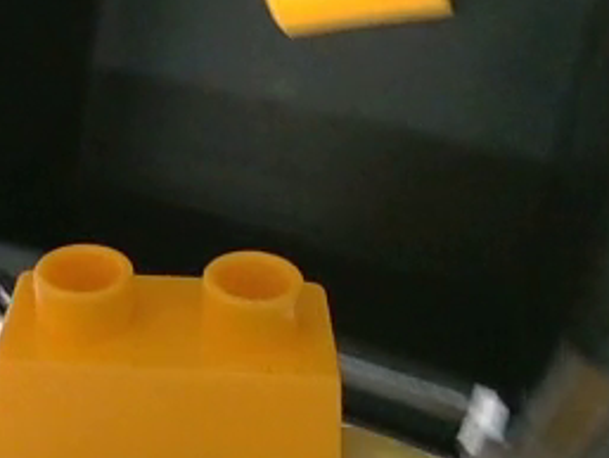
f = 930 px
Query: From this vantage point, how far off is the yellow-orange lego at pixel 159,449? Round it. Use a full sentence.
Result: The depth of the yellow-orange lego at pixel 159,449 is 8 cm.
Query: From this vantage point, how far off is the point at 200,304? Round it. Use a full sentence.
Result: The depth of the point at 200,304 is 9 cm.
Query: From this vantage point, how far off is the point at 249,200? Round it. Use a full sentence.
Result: The depth of the point at 249,200 is 20 cm.
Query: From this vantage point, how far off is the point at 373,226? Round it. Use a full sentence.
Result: The depth of the point at 373,226 is 20 cm.
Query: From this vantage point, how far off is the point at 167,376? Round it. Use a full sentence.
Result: The depth of the point at 167,376 is 8 cm.
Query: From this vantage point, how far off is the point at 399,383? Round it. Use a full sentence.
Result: The depth of the point at 399,383 is 16 cm.
